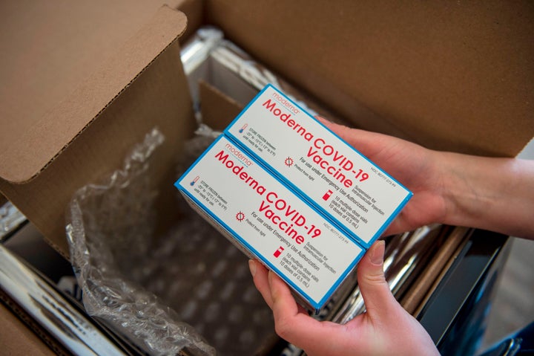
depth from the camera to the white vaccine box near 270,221 15.0 inches
